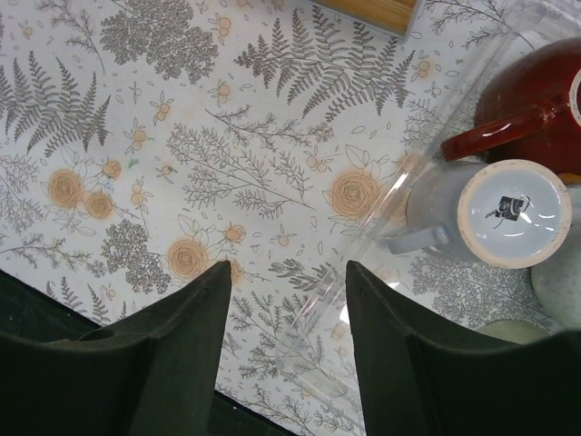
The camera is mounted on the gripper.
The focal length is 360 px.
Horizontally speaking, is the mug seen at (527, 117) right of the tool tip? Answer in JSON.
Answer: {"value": true}
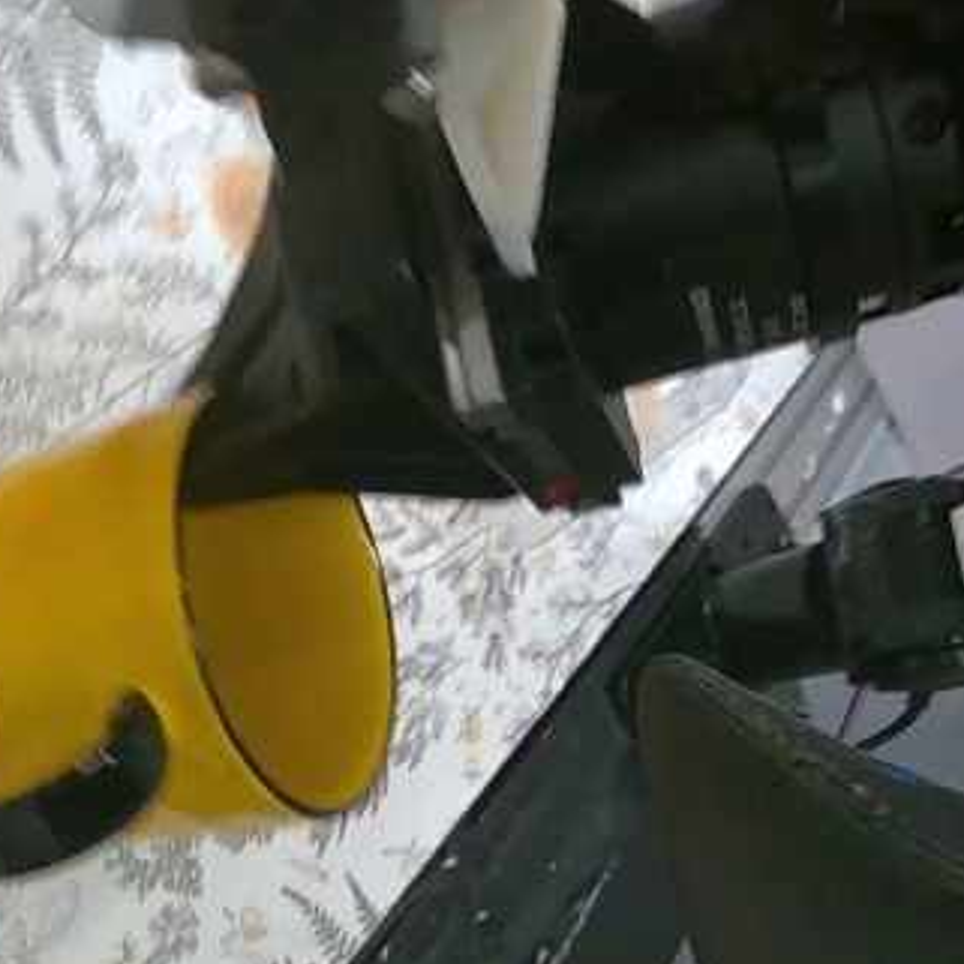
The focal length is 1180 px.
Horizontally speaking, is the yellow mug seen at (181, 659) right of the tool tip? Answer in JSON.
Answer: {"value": false}
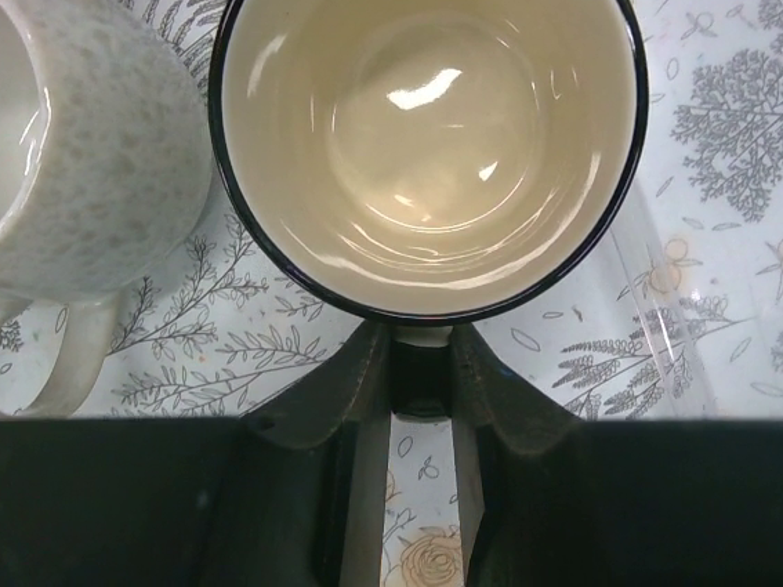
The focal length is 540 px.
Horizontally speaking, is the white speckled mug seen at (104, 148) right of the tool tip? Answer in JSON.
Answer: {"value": false}
